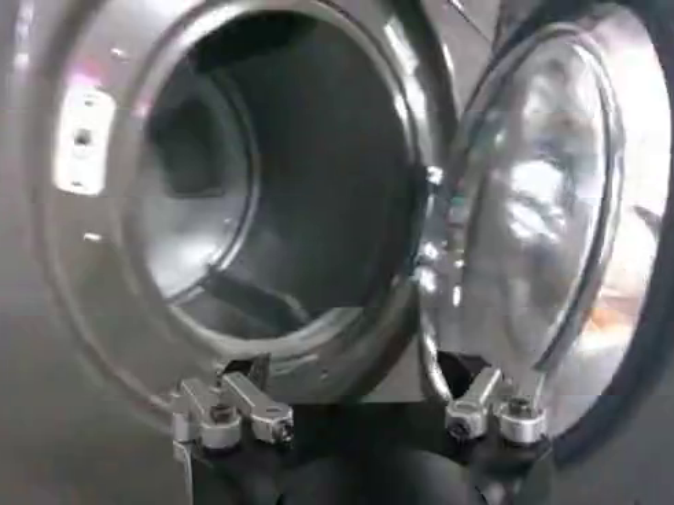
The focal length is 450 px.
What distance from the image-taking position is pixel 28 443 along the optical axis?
33.2 centimetres

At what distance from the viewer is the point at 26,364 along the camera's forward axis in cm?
32.9

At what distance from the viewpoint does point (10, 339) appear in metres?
0.322

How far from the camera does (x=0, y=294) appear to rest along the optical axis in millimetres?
315

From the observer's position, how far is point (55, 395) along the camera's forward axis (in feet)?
1.122

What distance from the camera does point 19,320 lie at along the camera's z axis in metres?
0.324

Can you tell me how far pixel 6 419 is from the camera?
32.3 centimetres
